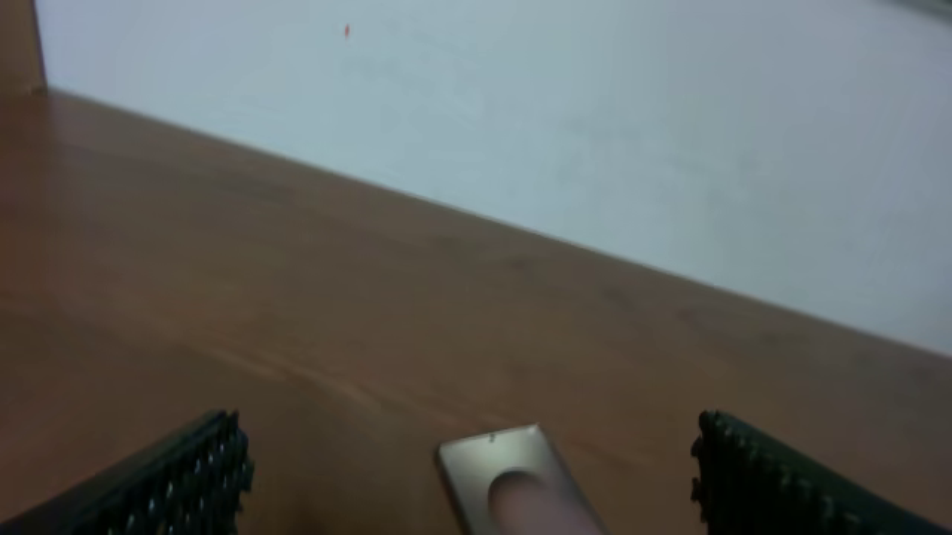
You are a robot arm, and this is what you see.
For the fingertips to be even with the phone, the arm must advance 0.12 m.
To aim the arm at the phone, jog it 0.02 m to the right and 0.16 m down.
